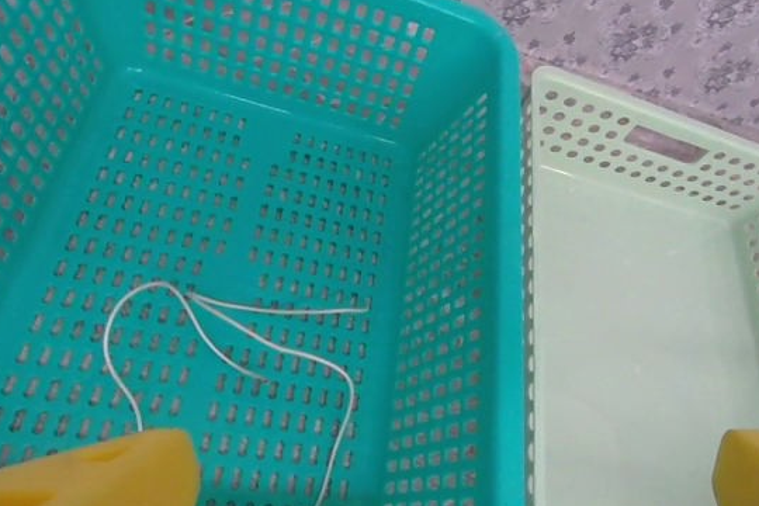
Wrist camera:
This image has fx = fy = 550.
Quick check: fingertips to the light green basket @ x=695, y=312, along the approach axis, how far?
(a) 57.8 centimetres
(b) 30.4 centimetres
b
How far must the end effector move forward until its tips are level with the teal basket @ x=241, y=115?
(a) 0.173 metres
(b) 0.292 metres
b
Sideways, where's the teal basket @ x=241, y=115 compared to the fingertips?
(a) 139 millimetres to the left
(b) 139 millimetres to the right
a
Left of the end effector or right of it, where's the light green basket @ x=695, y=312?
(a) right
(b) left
a
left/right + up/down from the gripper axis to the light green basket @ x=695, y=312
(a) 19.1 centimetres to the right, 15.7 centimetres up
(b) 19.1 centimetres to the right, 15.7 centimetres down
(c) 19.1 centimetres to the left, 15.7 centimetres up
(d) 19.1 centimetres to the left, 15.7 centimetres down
b
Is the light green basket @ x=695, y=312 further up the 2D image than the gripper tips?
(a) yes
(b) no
a
